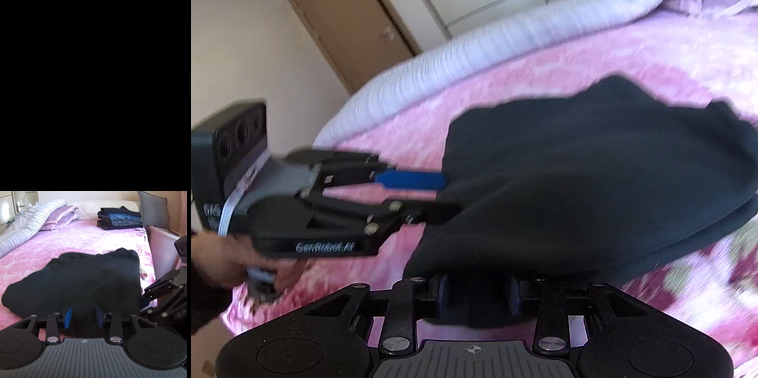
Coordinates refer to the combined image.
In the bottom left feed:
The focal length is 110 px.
Camera-to-striped duvet near <7, 238> range?
A. 36 cm
B. 121 cm
C. 81 cm
D. 54 cm
D.

What depth would a depth sensor at the camera report for the pink bed cover near <14, 271>?
A. 215 cm
B. 121 cm
C. 68 cm
D. 38 cm
D.

From where this photo was taken, how far away is the white nightstand near <164, 248>?
A. 83 cm
B. 10 cm
C. 20 cm
D. 41 cm
A.

Estimate the camera's range to the spot at <27, 214>.
A. 84 cm
B. 40 cm
C. 9 cm
D. 19 cm
A.

Find the distance between the white nightstand near <164, 248> and the striped duvet near <7, 238>.
A. 427 cm
B. 134 cm
C. 239 cm
D. 762 cm
B.

Give me the depth of the spot at <68, 197>.
A. 256 cm
B. 169 cm
C. 112 cm
D. 74 cm
C.

